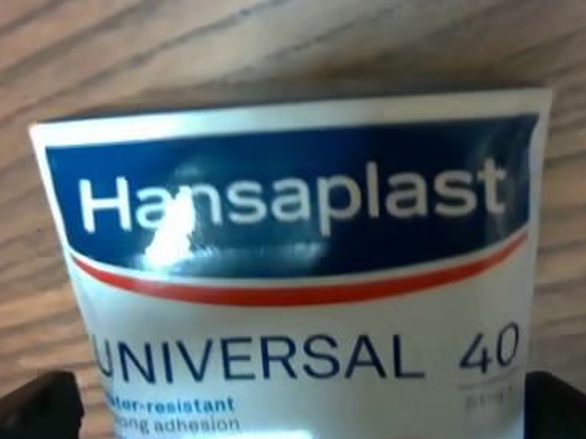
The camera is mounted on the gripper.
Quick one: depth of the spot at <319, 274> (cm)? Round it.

8 cm.

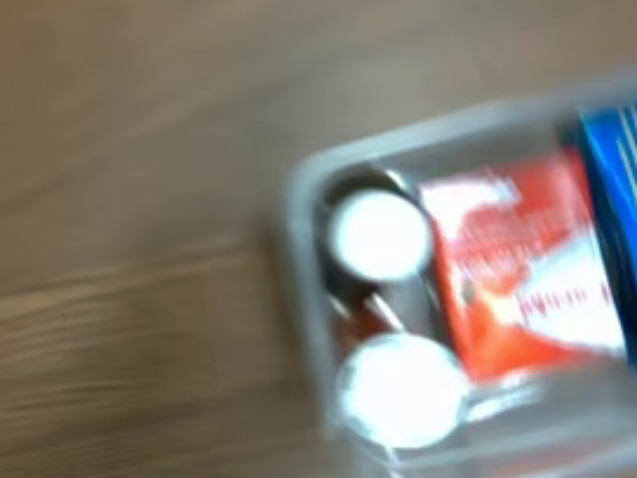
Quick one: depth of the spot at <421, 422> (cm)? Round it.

23 cm.

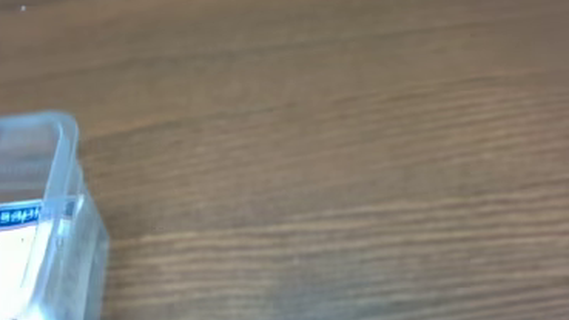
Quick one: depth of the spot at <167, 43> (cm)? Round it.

50 cm.

